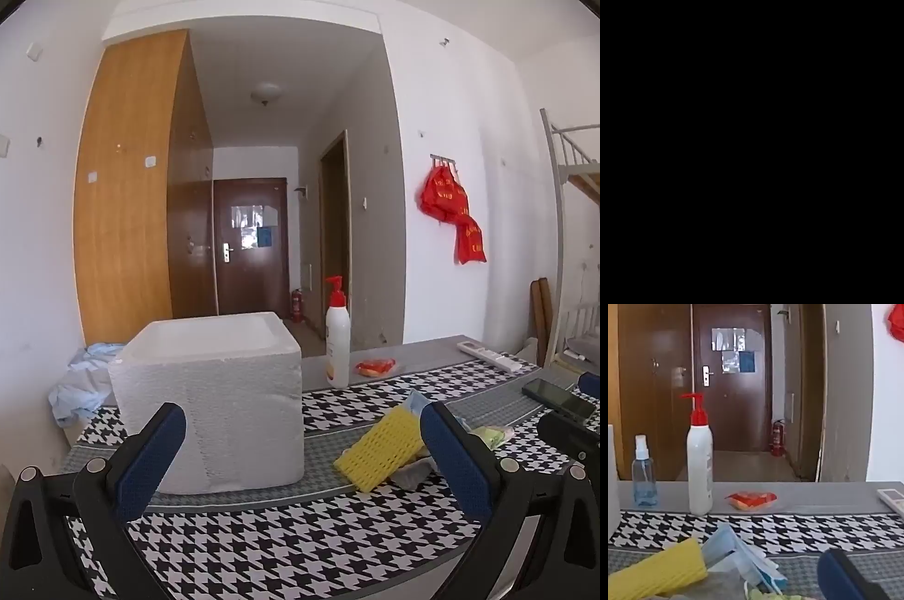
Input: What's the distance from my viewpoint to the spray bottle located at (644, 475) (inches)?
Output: Around 19.7 in
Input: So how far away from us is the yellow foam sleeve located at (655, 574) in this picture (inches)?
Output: Around 10.7 in
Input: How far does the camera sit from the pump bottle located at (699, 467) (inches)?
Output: Around 18.7 in
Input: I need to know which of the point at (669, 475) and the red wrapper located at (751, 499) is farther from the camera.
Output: The point at (669, 475)
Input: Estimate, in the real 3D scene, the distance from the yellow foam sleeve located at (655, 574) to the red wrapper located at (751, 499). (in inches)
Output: Around 10.2 in
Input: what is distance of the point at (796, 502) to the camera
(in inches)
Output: Around 22.1 in
